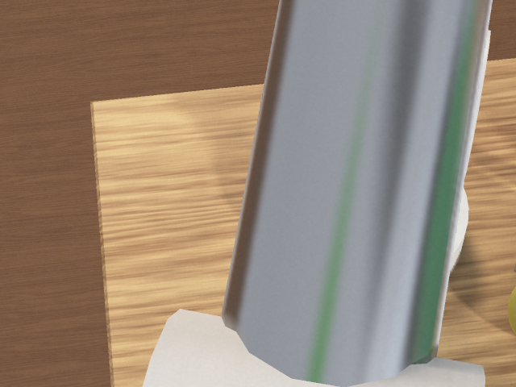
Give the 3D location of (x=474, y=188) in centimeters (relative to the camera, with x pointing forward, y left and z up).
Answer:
(80.3, -13.0, 0.3)

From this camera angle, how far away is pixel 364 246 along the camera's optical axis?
1.125 feet

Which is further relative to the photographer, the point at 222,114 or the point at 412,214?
the point at 222,114

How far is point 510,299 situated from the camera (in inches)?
28.76

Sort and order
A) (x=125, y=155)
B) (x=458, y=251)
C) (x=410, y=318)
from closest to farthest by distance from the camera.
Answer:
(x=410, y=318) → (x=458, y=251) → (x=125, y=155)

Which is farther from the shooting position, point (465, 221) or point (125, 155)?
point (125, 155)

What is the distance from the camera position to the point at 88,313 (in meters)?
1.832

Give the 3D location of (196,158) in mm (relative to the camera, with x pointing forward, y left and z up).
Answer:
(815, 38, 21)

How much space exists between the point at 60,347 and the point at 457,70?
1497 millimetres

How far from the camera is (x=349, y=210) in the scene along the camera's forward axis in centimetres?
34.5

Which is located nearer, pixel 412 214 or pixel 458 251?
pixel 412 214

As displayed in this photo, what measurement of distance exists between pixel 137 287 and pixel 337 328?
0.436 meters

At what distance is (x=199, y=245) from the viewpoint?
0.781 metres

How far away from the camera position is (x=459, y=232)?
746mm

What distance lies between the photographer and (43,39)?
2102 millimetres

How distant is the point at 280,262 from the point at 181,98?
50.2cm

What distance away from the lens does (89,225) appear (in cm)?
191.0

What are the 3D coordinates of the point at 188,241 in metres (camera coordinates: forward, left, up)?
(0.782, 0.041, -0.028)

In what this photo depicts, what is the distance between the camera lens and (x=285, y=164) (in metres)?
0.353

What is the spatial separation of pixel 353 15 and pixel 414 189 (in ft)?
0.161

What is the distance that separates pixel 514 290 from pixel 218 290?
16.7 cm

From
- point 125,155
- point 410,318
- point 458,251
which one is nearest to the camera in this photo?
point 410,318
